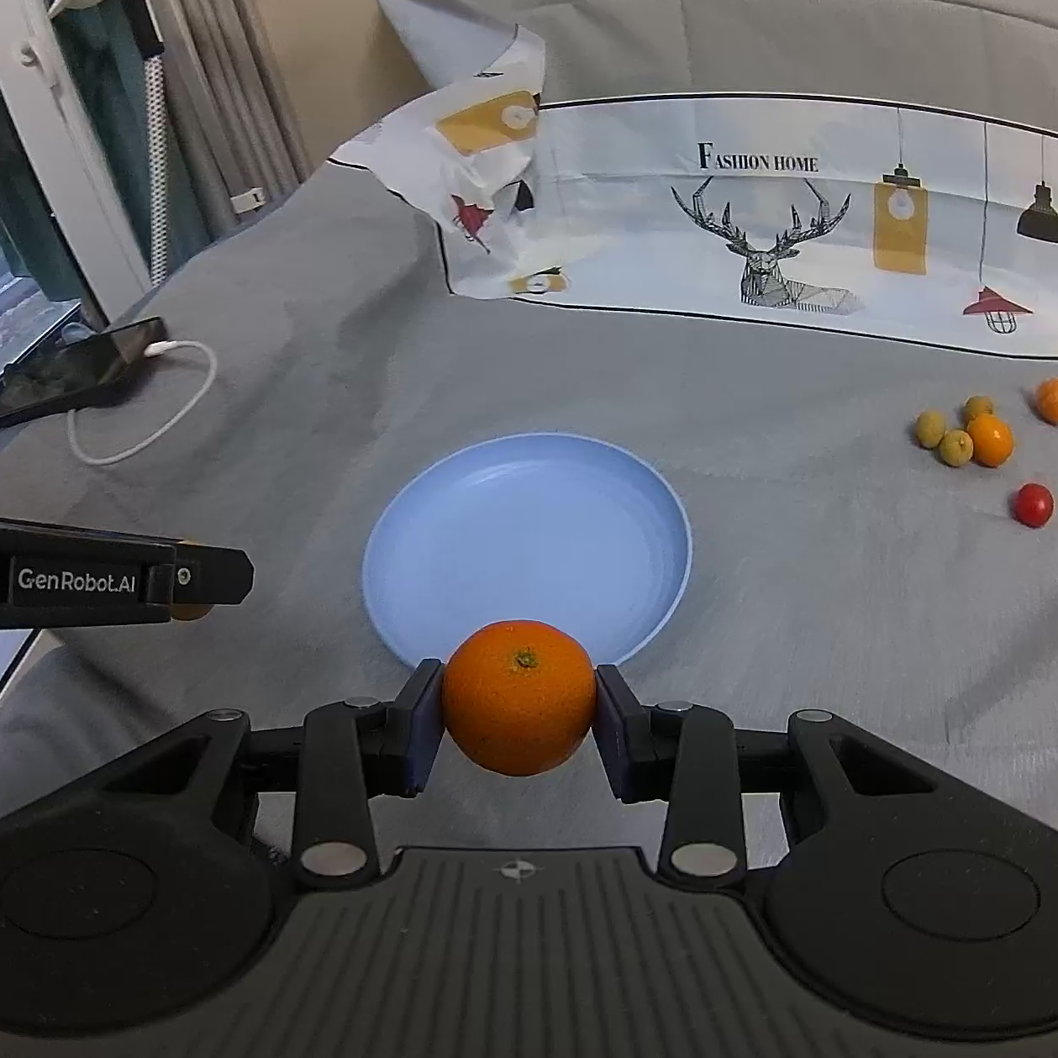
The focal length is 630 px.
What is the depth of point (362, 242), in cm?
47.6
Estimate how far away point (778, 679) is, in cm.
30.7
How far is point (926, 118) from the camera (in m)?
0.42
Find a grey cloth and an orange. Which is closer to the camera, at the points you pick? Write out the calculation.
Grey cloth: at (869, 581), depth ≈ 33.2 cm
Orange: at (518, 687), depth ≈ 12.1 cm
Compare the depths: 12.1 < 33.2
Answer: orange
